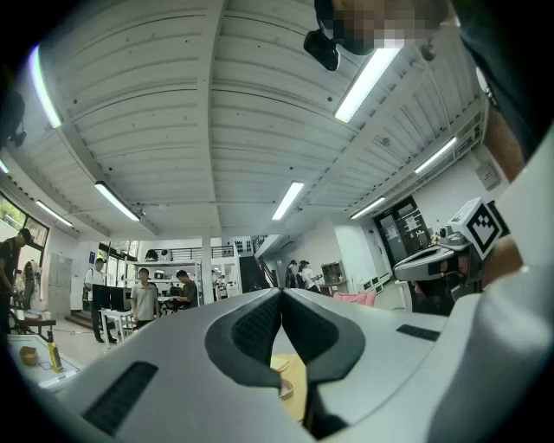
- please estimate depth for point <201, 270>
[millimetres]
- 3070 mm
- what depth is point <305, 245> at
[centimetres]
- 502.4 cm
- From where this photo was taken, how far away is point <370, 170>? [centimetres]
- 244.3 cm
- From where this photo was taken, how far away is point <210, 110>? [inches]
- 41.6 in
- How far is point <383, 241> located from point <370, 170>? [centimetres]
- 359.1 cm
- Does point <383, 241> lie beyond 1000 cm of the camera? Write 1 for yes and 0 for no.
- 0
